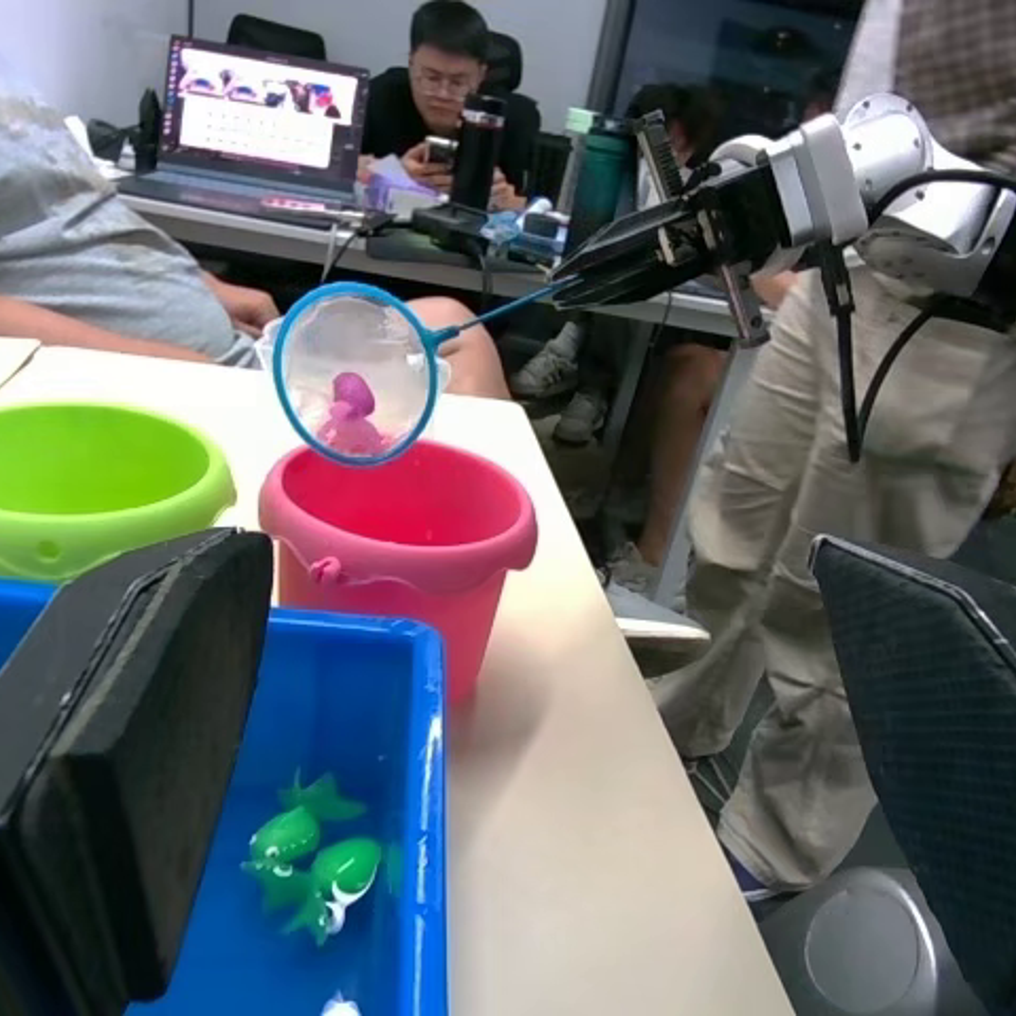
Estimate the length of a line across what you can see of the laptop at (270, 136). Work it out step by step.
Real span ≈ 32.3 cm
Edges: (163, 117), (359, 152)
Apparent span = √((359 - 163)² + (152 - 117)²) = 199 px
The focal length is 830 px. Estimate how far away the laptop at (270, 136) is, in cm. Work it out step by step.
Depth = focal length × real span / apparent span = 830 × 32.3 / 199 = 134.7 cm
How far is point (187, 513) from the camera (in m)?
0.312
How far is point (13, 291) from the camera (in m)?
0.866
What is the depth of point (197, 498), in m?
0.316
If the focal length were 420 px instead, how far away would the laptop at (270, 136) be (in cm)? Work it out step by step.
Depth = focal length × real span / apparent span = 420 × 32.3 / 199 = 68.2 cm
